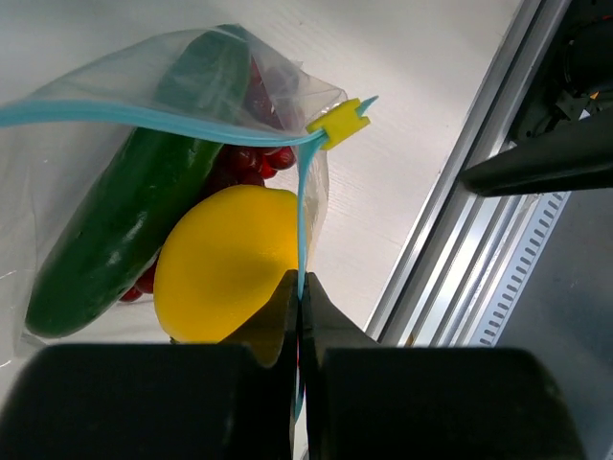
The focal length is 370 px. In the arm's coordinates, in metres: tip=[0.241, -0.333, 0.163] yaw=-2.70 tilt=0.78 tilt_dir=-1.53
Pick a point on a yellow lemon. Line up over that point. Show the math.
Yellow lemon: pixel (226, 256)
Going straight down, the gripper lands at: (234, 228)
Offset right in the image ≈ -0.028 m
Offset up in the image ≈ 0.009 m (measured in the arm's xy plane; from this camera angle, the point appears below the landing spot)
Image right, in the arm's axes = (cos(yaw), sin(yaw)) = (cos(-2.70), sin(-2.70)) = (-0.904, -0.427)
Image up, in the arm's axes = (-sin(yaw), cos(yaw)) = (0.427, -0.904)
Move = offset right * image right + offset up * image up = -0.028 * (-0.904, -0.427) + 0.009 * (0.427, -0.904) = (0.029, 0.004) m
Target = tip + move = (0.241, -0.333) + (0.029, 0.004) = (0.270, -0.329) m
Distance to move = sqrt(0.029^2 + 0.004^2) = 0.029 m
Lined up already (within 0.02 m)? 0.029 >= 0.02, so no
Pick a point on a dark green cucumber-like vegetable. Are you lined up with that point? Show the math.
Dark green cucumber-like vegetable: pixel (151, 181)
Going straight down, the gripper lands at: (234, 228)
Offset right in the image ≈ -0.055 m
Offset up in the image ≈ 0.038 m
Image right, in the arm's axes = (cos(yaw), sin(yaw)) = (cos(-2.70), sin(-2.70)) = (-0.904, -0.427)
Image up, in the arm's axes = (-sin(yaw), cos(yaw)) = (0.427, -0.904)
Move = offset right * image right + offset up * image up = -0.055 * (-0.904, -0.427) + 0.038 * (0.427, -0.904) = (0.066, -0.011) m
Target = tip + move = (0.241, -0.333) + (0.066, -0.011) = (0.307, -0.344) m
Distance to move = sqrt(0.066^2 + (-0.011)^2) = 0.067 m
Lined up (within 0.02 m)? 0.067 >= 0.02, so no
